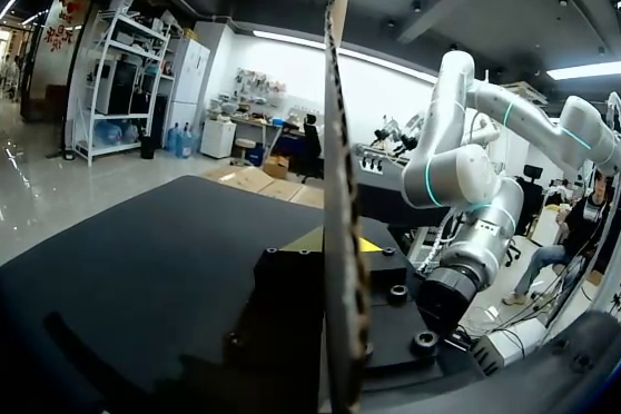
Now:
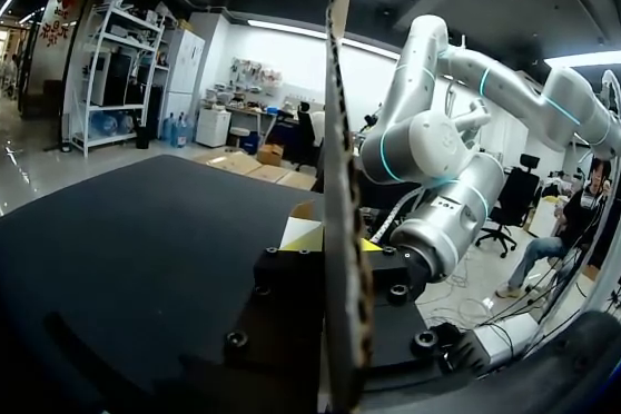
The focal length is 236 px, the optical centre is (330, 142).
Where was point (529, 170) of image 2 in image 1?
[532, 181]
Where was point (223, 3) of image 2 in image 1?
[228, 13]
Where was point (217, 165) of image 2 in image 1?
[230, 182]
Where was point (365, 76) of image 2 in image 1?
[370, 88]
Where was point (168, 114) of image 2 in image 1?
[173, 124]
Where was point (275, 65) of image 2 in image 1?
[280, 76]
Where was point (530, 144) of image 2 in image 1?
[532, 155]
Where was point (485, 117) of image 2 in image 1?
[495, 133]
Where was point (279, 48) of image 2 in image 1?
[284, 59]
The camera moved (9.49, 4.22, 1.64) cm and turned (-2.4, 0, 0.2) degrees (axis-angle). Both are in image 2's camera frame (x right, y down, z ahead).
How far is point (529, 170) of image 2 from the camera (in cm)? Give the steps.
Same point in image 1: (532, 181)
Lens distortion: too large to triangulate
Estimated depth: about 224.2 cm
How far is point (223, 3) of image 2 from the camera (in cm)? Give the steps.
Same point in image 1: (228, 13)
Lens distortion: too large to triangulate
Estimated depth: about 406.0 cm
